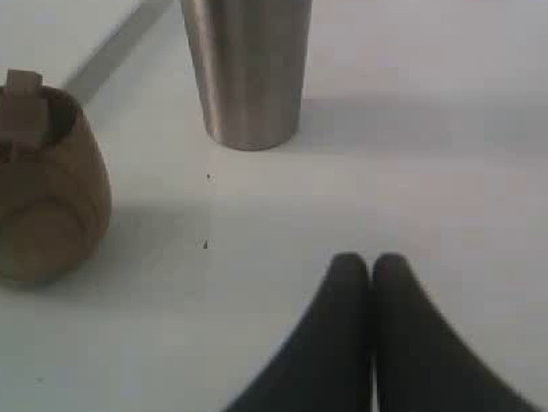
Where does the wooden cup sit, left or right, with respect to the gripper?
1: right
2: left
2: left
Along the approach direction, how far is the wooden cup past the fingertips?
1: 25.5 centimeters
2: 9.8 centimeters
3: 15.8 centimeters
3: 15.8 centimeters
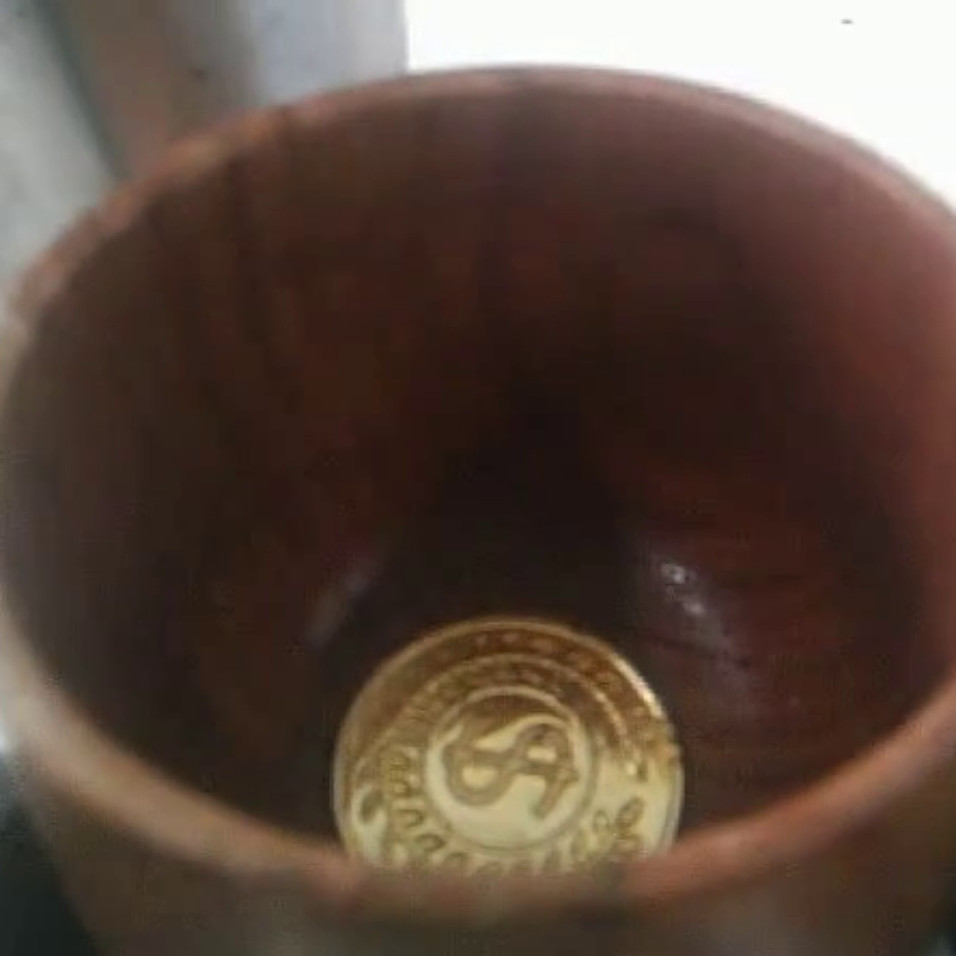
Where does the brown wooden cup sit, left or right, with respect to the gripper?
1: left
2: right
2: right
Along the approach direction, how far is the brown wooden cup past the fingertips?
0.7 centimeters
